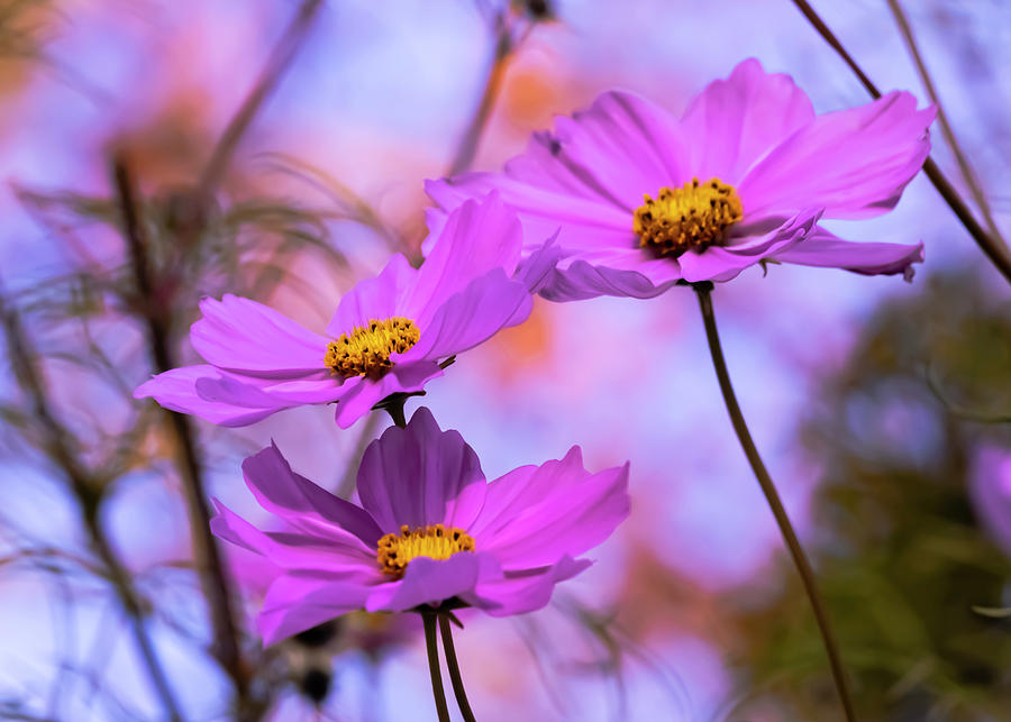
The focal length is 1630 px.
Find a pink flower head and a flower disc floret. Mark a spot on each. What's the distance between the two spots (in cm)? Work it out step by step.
Pink flower head: at (709, 185), depth ≈ 24.1 cm
Flower disc floret: at (688, 217), depth ≈ 23.6 cm
Gap in the image plane ≈ 0.6 cm
Depth gap = 24.1 - 23.6 = 0.5 cm
Distance = √(gap in the image plane² + depth gap²) = √(0.6² + 0.5²) = 0.8 cm
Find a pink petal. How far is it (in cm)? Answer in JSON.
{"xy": [539, 209], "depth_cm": 24.2}
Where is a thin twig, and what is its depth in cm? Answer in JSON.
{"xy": [185, 441], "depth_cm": 30.9}
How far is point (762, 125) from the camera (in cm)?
25.3
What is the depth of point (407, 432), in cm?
21.2
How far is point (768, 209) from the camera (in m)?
0.242
